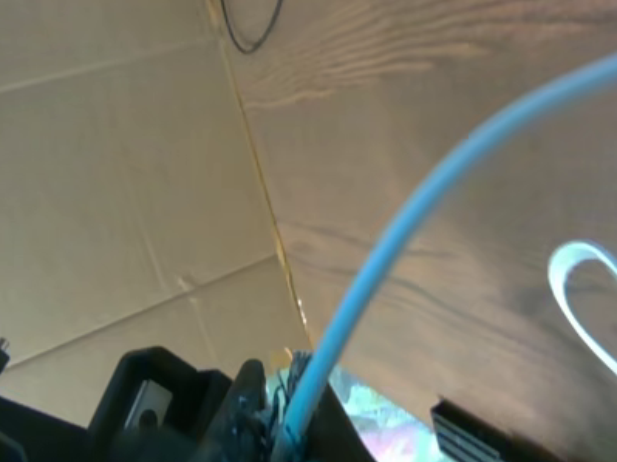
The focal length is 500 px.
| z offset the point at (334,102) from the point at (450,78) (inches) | 6 |
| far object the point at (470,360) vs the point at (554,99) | point at (470,360) |
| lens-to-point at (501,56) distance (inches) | 15 |
